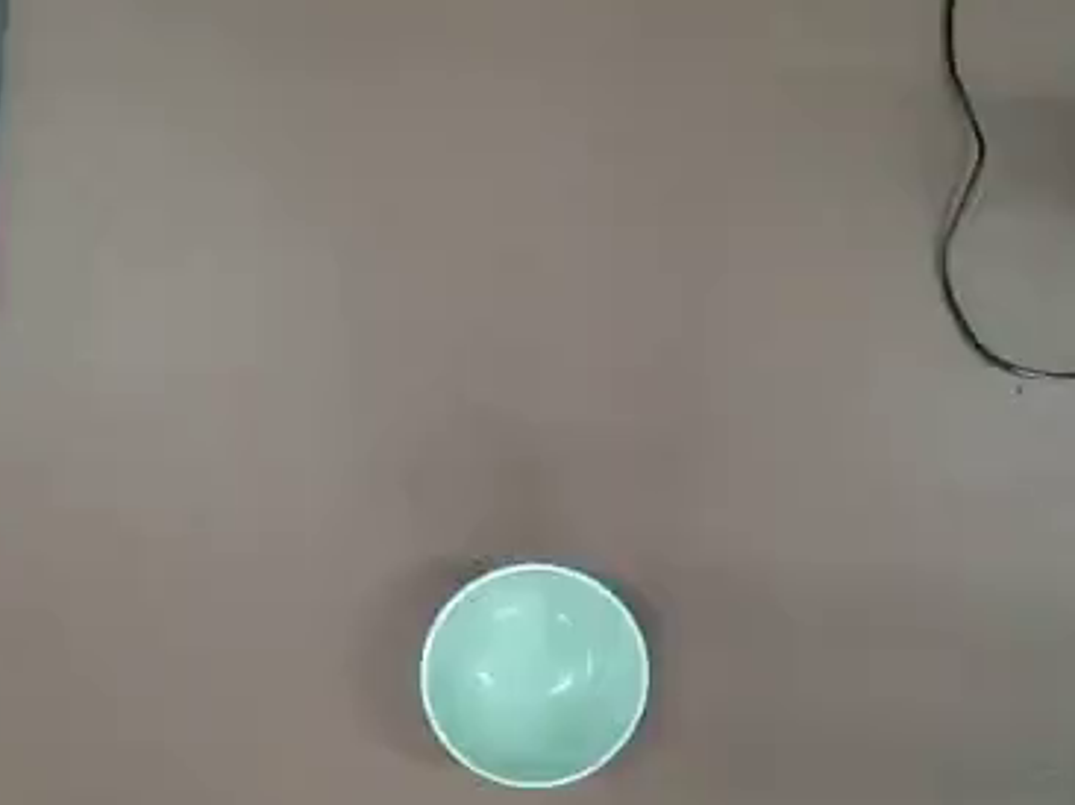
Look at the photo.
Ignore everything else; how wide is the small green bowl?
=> ~12 cm
